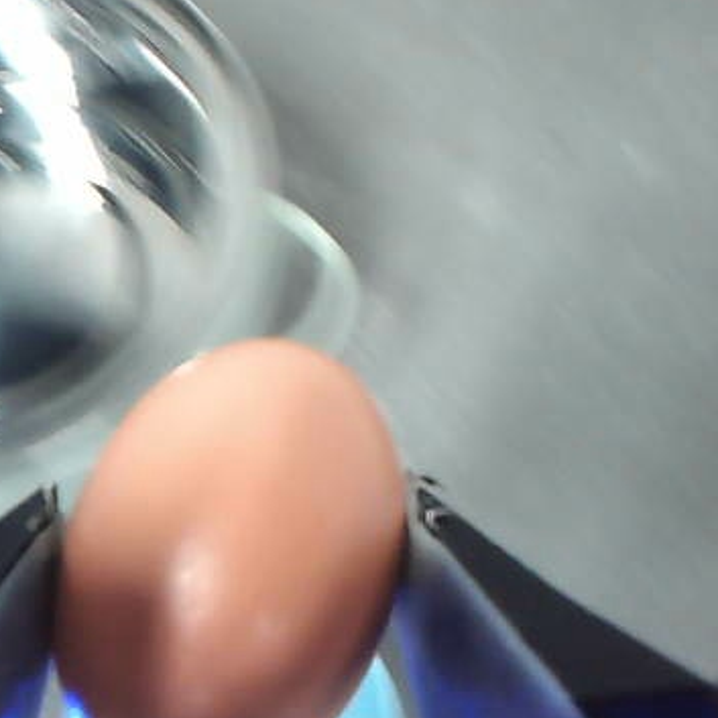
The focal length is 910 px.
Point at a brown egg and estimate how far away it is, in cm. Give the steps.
Location: (234, 542)
Edge pixels: (84, 491), (377, 638)
Size in pixels = √((377 − 84)² + (638 − 491)²) = 328 px
True size ≈ 4.7 cm
Depth = focal length × true size ÷ size in pixels = 910 × 4.7 ÷ 328 = 13.0 cm
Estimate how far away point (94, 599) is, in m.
0.125
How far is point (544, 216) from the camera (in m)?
0.475
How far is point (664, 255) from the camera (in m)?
0.467
